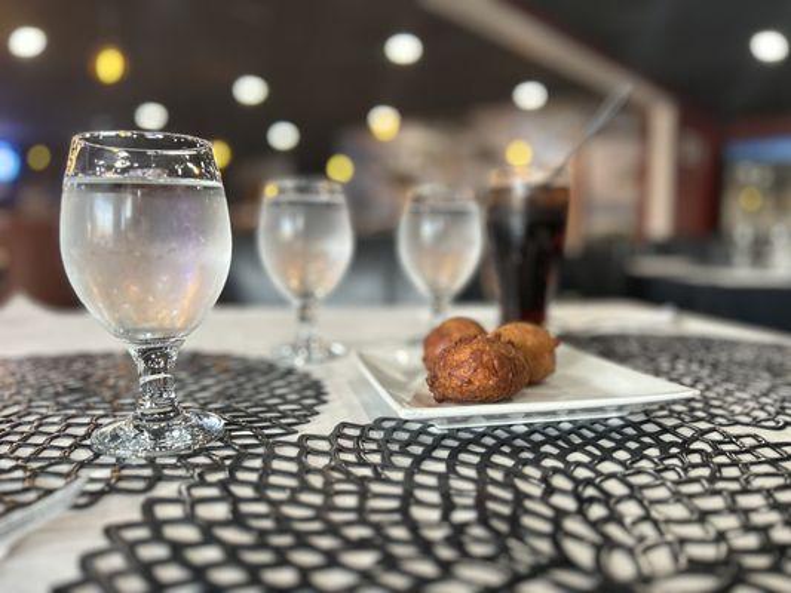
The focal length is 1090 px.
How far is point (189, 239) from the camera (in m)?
0.550
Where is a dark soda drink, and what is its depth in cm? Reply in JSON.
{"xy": [526, 245], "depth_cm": 89.1}
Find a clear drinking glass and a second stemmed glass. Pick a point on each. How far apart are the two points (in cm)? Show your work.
Clear drinking glass: pixel (147, 266), depth: about 54.0 cm
Second stemmed glass: pixel (306, 255), depth: about 79.9 cm
Gap across the image: about 6.0 cm
Depth gap = 79.9 - 54.0 = 25.9 cm
Total distance = sqrt(gap across the image^2 + depth gap^2) = sqrt(6.0^2 + 25.9^2) = 26.6 cm
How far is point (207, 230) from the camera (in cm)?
55.9
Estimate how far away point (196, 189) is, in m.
0.556
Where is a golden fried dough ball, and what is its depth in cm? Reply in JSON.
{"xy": [478, 371], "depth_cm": 54.9}
